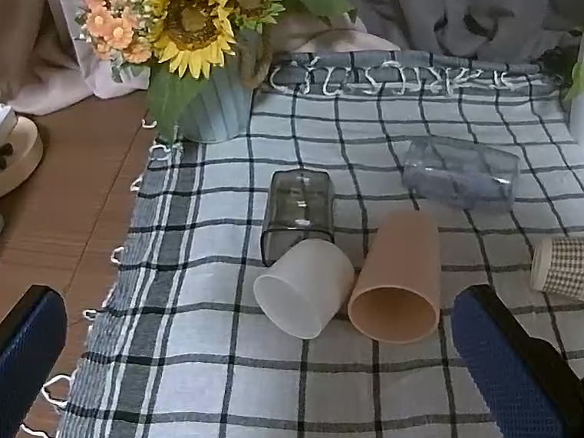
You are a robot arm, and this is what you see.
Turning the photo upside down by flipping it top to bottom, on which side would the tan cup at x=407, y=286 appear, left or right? right
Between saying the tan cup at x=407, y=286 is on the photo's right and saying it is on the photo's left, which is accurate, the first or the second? the first
